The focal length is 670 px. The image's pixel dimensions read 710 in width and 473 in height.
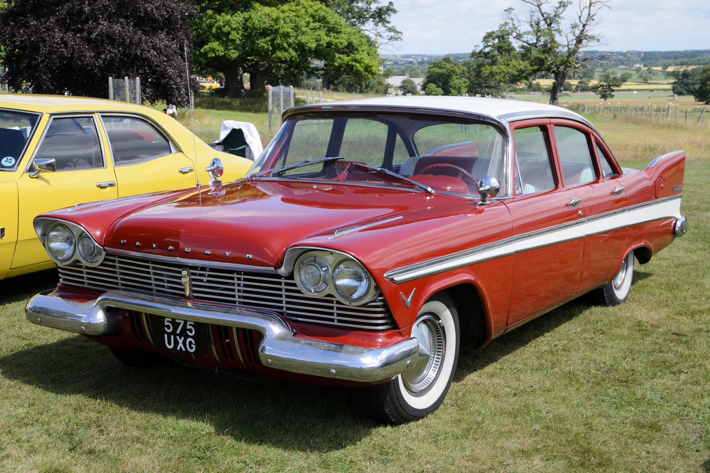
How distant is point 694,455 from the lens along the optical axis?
315 cm

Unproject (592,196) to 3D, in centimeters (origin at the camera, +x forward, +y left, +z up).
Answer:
(466, -165, 28)

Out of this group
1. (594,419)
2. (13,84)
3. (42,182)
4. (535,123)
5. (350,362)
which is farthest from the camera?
(13,84)

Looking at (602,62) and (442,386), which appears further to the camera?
(602,62)

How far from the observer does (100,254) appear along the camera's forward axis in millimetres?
3469

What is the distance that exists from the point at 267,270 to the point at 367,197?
0.97 meters

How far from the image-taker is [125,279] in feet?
11.3

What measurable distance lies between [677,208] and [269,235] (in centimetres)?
438

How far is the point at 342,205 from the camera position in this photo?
3.52m

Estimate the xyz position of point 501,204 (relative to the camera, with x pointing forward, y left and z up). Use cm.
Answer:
(383, -84, 18)

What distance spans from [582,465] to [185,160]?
459 centimetres

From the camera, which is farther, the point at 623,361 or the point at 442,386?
the point at 623,361

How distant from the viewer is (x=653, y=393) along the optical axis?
12.6 ft

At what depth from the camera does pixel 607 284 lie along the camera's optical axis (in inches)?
212

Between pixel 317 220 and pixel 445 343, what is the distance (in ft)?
3.14

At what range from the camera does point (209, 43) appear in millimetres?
36125

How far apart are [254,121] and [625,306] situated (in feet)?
78.4

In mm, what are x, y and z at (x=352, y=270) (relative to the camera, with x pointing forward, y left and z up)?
(2857, 11, -144)

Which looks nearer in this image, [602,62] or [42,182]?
[42,182]

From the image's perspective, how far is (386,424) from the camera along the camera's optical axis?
3.34 metres

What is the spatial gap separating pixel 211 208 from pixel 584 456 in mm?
2218

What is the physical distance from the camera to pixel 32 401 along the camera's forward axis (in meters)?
3.56

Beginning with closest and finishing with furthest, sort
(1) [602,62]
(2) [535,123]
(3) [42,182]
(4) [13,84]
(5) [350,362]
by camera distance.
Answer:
1. (5) [350,362]
2. (2) [535,123]
3. (3) [42,182]
4. (4) [13,84]
5. (1) [602,62]
